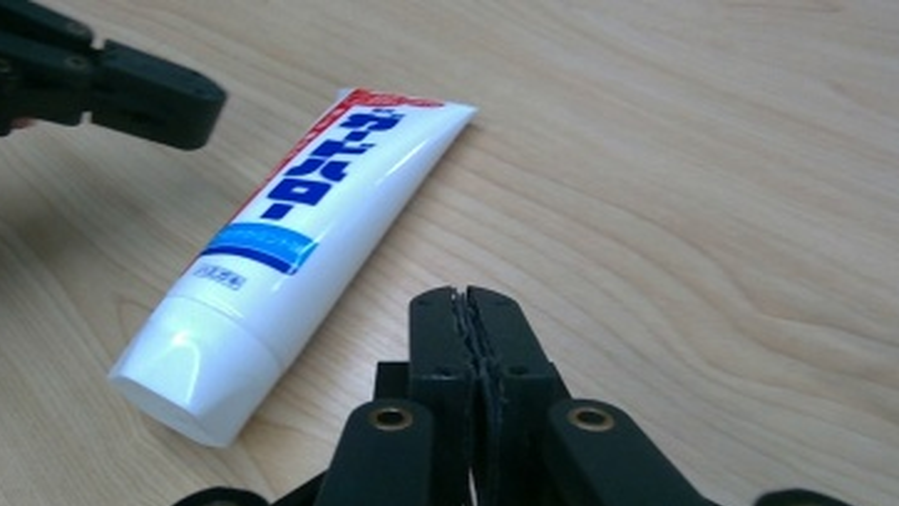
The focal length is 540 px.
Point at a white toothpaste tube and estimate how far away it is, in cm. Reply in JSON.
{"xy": [237, 316], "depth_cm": 13.9}
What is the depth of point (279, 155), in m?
0.223
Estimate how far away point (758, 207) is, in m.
0.177
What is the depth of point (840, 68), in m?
0.208
